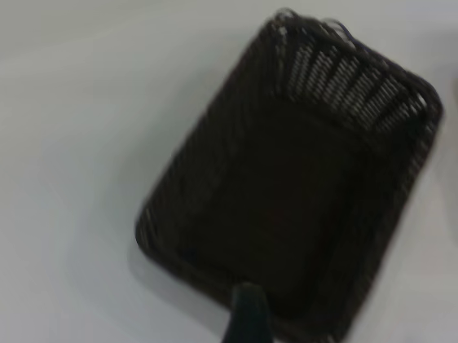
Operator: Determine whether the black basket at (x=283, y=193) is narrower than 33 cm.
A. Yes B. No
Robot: A
